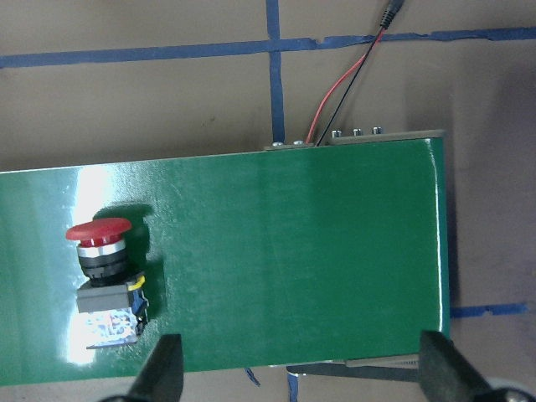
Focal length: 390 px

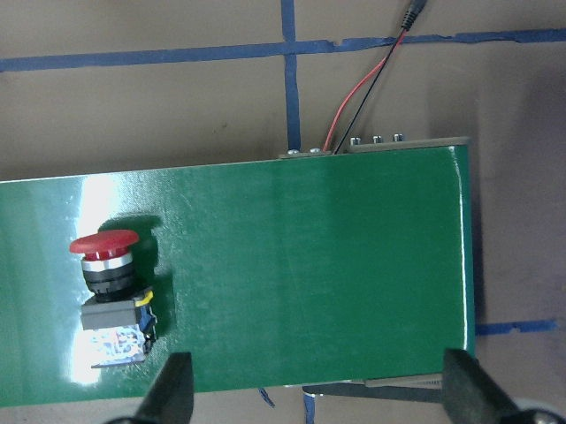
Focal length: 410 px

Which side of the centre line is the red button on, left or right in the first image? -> left
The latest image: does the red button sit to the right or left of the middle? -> left
